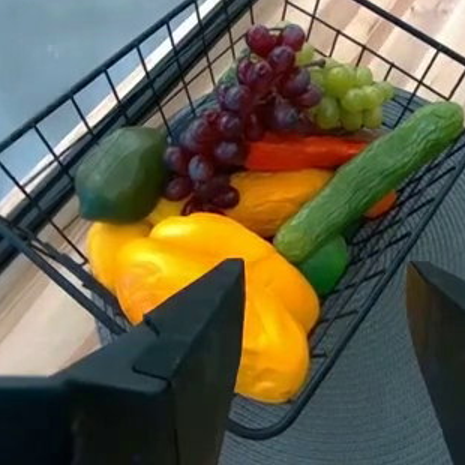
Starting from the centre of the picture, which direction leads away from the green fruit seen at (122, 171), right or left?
right
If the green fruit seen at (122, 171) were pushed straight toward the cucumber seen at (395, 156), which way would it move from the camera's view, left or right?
right
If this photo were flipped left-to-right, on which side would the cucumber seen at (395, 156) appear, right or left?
left
